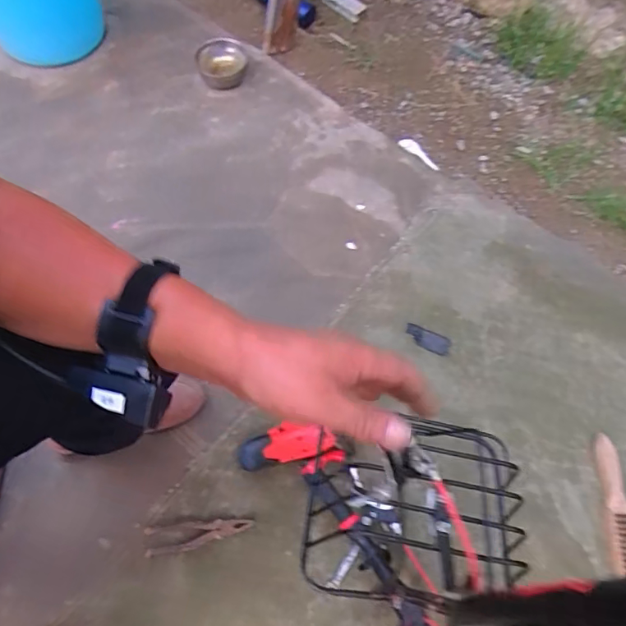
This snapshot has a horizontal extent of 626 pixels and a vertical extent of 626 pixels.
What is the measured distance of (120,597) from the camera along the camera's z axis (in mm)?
709

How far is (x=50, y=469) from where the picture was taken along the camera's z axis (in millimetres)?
788

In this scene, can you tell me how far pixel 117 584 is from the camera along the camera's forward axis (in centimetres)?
72.0

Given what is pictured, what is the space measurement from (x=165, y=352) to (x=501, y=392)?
0.729 metres

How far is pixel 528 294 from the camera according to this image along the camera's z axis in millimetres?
1006

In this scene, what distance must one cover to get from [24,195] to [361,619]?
72.8 centimetres

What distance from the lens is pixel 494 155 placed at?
1.180 m

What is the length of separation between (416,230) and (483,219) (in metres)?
0.153

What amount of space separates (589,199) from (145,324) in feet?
3.653

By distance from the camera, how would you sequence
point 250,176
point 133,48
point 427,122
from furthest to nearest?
point 133,48 > point 427,122 > point 250,176

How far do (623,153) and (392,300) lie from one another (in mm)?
698

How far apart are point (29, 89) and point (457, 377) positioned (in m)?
1.275

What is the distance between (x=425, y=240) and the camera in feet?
3.486

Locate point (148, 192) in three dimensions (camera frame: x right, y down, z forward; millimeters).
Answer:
(-366, -267, 1064)

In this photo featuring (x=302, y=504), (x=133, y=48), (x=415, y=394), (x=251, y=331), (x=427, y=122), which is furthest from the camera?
(x=133, y=48)

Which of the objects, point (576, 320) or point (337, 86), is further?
point (337, 86)

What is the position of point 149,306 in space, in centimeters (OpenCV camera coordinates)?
(-11.2, -0.4, 32.6)

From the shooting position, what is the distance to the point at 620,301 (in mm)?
1020

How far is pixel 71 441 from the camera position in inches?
27.26

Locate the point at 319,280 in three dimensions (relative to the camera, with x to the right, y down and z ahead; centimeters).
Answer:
(1.3, -6.7, 100.7)

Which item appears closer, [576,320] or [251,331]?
[251,331]

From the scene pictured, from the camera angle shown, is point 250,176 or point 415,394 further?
point 250,176

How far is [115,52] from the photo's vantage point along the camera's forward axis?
136.0 cm
